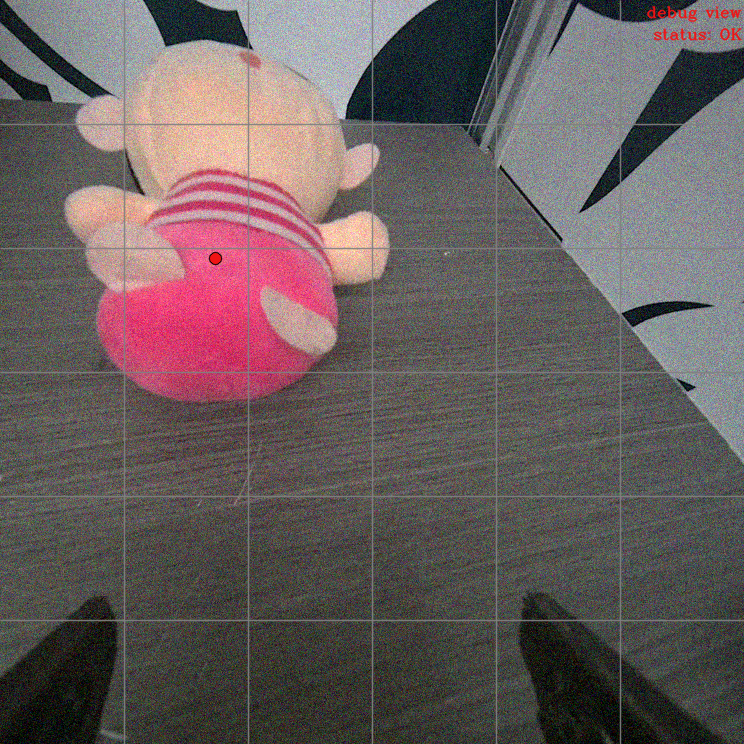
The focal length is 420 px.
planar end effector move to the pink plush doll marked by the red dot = Left 3.4 cm and up 5.7 cm.
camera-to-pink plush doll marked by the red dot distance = 14.1 cm.
